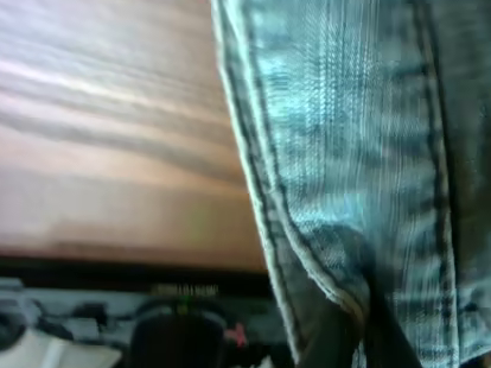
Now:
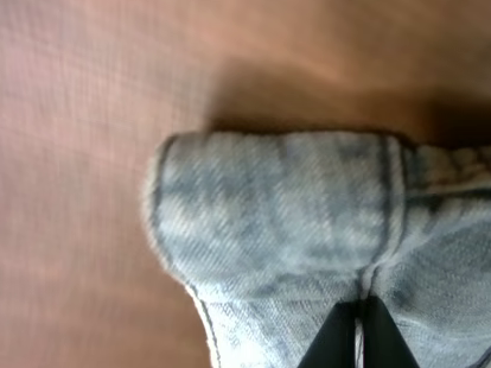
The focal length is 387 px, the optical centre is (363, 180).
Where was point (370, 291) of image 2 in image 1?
moved
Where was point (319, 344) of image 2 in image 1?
on the gripper
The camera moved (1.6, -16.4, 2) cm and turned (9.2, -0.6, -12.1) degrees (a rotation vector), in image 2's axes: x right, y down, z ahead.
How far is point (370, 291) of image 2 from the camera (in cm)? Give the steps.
Match in image 1: it moved, so can't triangulate
Depth ≈ 8.9 cm
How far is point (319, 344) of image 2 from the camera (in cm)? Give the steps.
Match in image 1: it moves with the camera, so can't triangulate
Depth ≈ 7.0 cm
